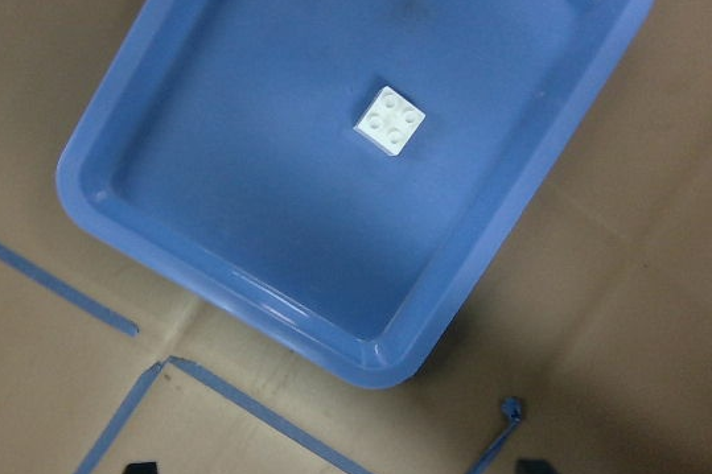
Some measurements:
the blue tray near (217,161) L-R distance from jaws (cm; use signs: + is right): -6.6
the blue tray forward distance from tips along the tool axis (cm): 28.3
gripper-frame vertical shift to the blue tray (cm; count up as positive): 9.1
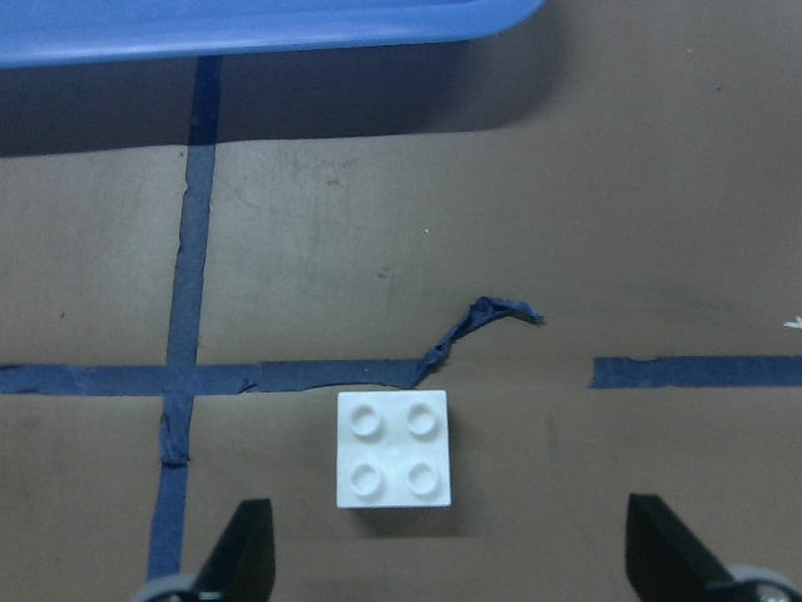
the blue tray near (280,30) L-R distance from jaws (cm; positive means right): -5.2
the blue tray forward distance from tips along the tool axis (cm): 4.1
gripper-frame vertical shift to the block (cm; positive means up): 2.1
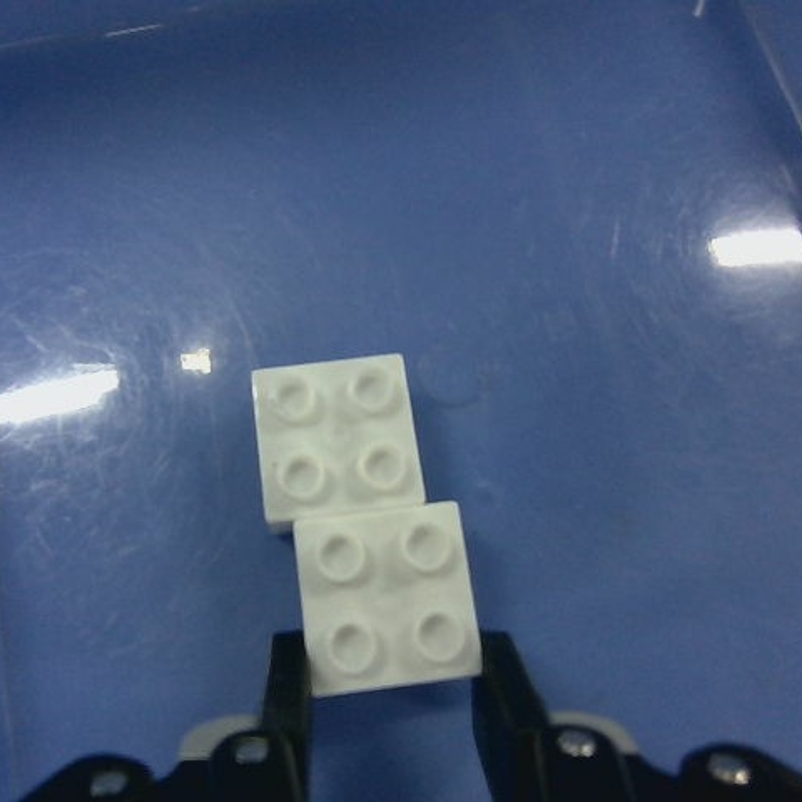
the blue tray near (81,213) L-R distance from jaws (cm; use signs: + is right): -7.5
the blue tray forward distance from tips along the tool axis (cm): 4.1
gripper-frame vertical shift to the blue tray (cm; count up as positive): 10.2
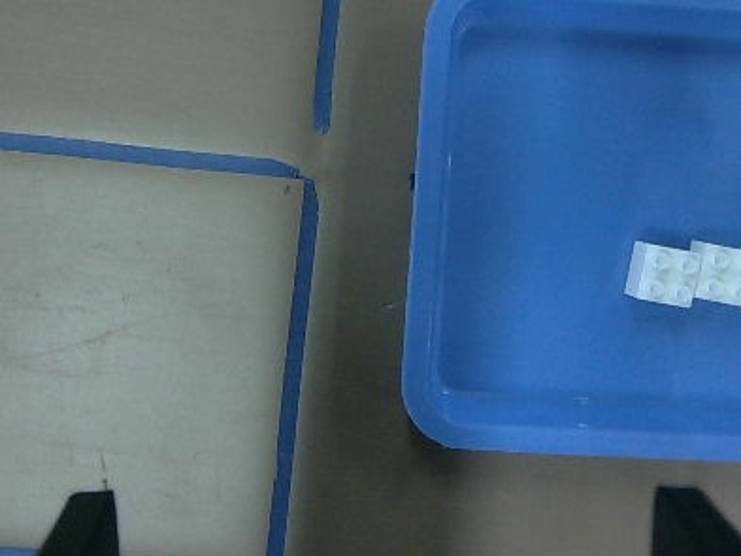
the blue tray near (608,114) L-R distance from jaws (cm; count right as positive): 15.5
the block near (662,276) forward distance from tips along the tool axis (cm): 33.4
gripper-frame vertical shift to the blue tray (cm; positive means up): 6.1
